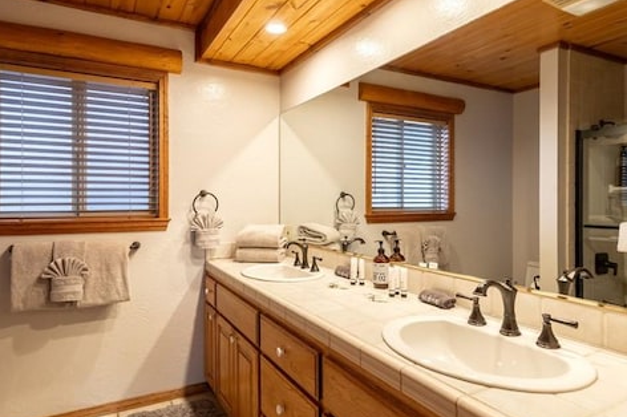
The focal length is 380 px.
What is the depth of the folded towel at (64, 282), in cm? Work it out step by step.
Edges: (40, 277), (86, 277)
Real size ≈ 23.8 cm
Apparent size = 86 - 40 = 46 px
Depth = focal length · real size / apparent size = 380 · 23.8 / 46 = 196.6 cm
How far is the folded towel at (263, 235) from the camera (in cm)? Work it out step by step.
Edges: (235, 236), (284, 236)
Real size ≈ 30.1 cm
Apparent size = 284 - 235 = 49 px
Depth = focal length · real size / apparent size = 380 · 30.1 / 49 = 233.4 cm
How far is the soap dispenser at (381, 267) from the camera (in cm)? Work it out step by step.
Edges: (382, 240), (380, 288)
Real size ≈ 20.7 cm
Apparent size = √((382 - 380)² + (288 - 240)²) = 48 px
Depth = focal length · real size / apparent size = 380 · 20.7 / 48 = 163.9 cm
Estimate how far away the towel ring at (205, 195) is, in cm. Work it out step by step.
Edges: (191, 203), (219, 203)
Real size ≈ 17.7 cm
Apparent size = 219 - 191 = 28 px
Depth = focal length · real size / apparent size = 380 · 17.7 / 28 = 240.2 cm
